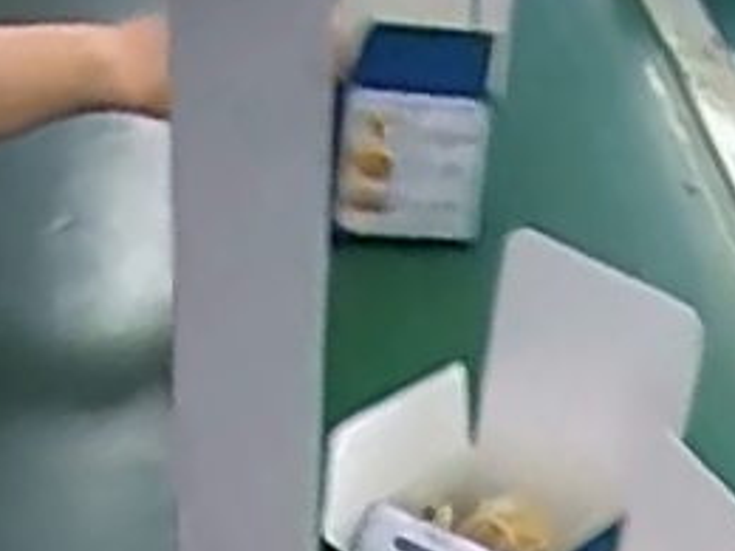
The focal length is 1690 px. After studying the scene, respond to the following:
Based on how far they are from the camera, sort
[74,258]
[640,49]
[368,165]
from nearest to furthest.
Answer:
[368,165] < [74,258] < [640,49]

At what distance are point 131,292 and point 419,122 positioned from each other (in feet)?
0.729

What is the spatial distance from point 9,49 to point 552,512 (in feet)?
1.429

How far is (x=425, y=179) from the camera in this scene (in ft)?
2.998

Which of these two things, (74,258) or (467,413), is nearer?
(467,413)

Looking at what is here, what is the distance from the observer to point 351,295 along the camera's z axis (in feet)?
3.109

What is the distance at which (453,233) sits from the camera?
0.946 metres

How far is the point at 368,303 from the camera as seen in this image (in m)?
0.953

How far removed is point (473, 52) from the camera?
0.897 m

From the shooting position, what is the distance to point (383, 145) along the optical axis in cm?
88.7

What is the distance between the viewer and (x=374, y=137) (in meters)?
0.876

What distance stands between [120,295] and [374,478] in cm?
44.1

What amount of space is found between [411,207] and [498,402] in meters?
0.325

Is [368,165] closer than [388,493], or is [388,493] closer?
[388,493]

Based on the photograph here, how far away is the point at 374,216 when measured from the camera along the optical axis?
91.5cm

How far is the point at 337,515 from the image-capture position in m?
0.579

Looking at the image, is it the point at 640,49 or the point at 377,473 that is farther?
the point at 640,49

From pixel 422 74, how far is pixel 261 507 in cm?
42.6

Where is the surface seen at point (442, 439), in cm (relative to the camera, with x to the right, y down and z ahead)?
(2.7, 5.9, 60.9)

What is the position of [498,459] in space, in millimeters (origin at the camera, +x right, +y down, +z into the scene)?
(47, 66, 612)

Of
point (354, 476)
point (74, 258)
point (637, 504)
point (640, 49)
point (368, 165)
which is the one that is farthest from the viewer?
point (640, 49)

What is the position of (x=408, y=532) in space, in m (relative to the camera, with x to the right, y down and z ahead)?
(0.014, 0.088, 0.584)

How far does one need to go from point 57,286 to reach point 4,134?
103 millimetres
